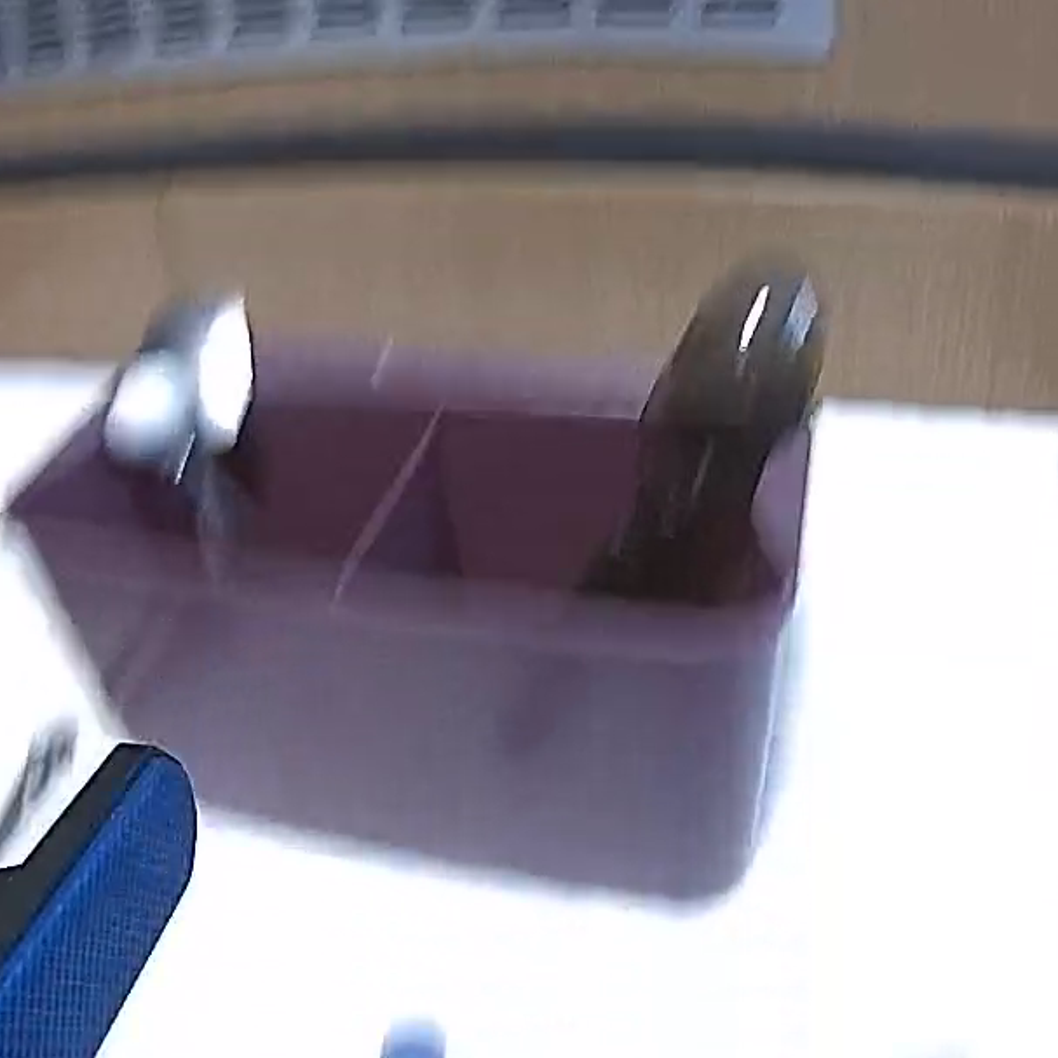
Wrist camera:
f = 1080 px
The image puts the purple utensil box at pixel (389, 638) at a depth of 21cm.
